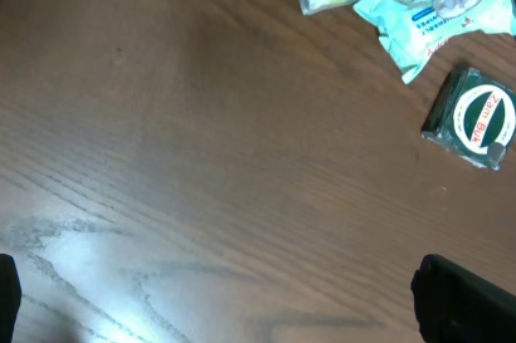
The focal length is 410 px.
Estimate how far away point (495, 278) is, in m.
0.36
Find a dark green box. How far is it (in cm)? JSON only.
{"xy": [475, 121], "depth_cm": 32.4}
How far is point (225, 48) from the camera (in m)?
0.32
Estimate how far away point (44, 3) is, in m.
0.30
